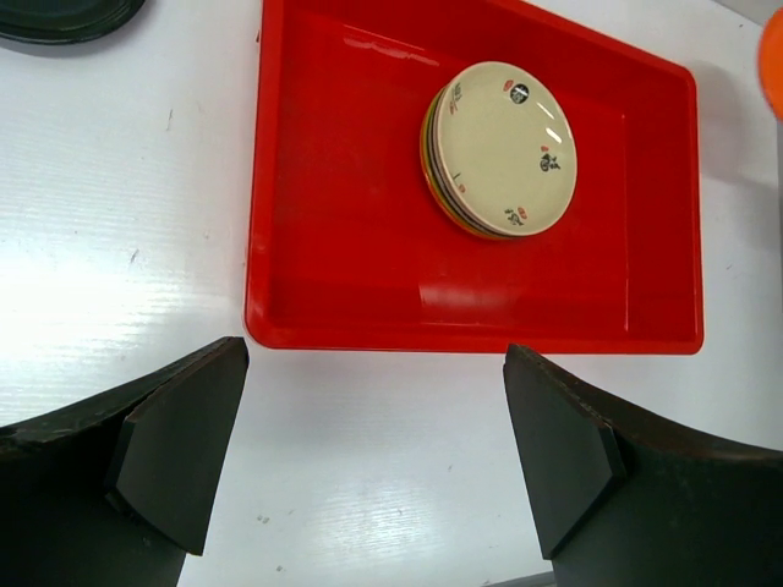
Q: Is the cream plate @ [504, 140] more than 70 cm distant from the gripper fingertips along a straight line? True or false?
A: False.
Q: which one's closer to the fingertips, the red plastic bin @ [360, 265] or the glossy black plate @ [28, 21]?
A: The red plastic bin.
